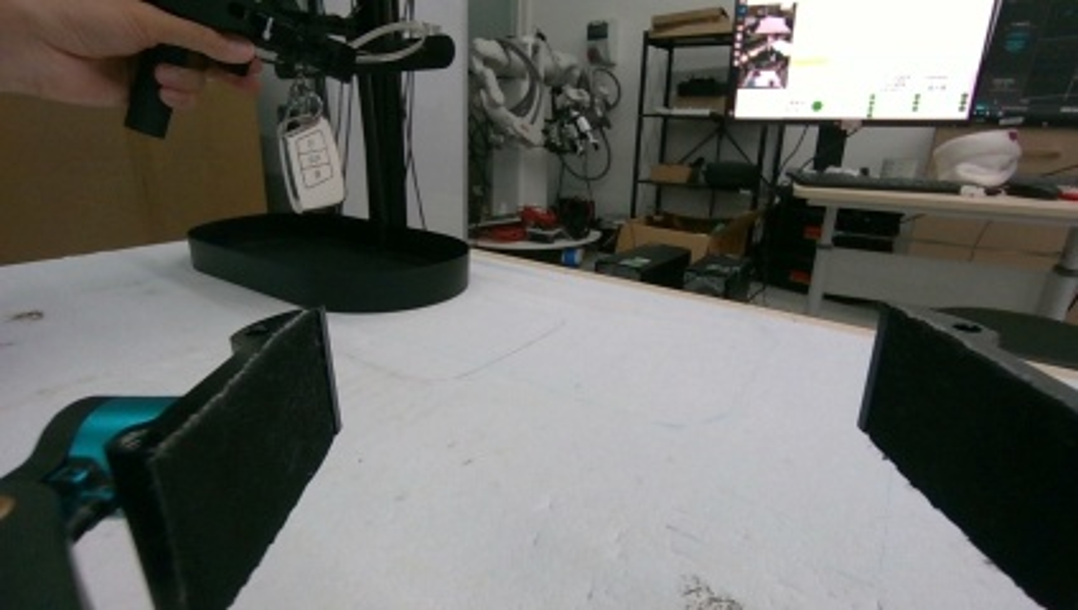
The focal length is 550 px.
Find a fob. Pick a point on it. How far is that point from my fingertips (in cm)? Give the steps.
Where the fingertips would meet: pixel (582, 346), depth: about 11.2 cm
Fob: pixel (308, 143), depth: about 37.9 cm
Ahead = object depth - fingertip depth = 37.9 - 11.2 = 26.7 cm
Right of the fingertips: about -16.6 cm
Down from the fingertips: about -12.0 cm
Straight-line distance = sqrt(ahead^2 + right^2 + down^2) = sqrt(26.7^2 + (-16.6)^2 + (-12.0)^2) = 33.7 cm
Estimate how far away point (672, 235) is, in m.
2.772
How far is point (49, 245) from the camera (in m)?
1.346
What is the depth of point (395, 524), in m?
0.194
